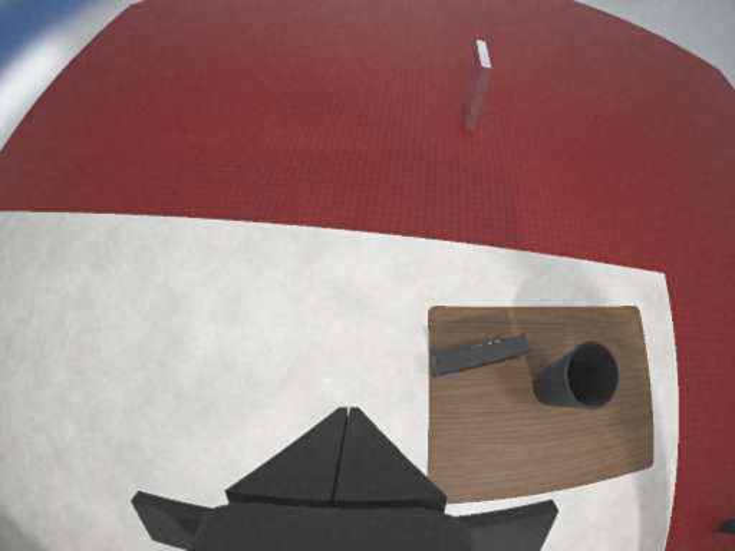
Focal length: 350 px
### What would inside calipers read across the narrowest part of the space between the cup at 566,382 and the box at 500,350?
Approximately 3.3 cm

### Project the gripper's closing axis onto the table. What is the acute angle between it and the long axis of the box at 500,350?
Approximately 9 deg

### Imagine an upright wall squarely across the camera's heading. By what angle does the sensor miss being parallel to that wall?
Approximately 66 deg

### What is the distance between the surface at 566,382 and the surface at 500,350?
Approximately 9.5 cm

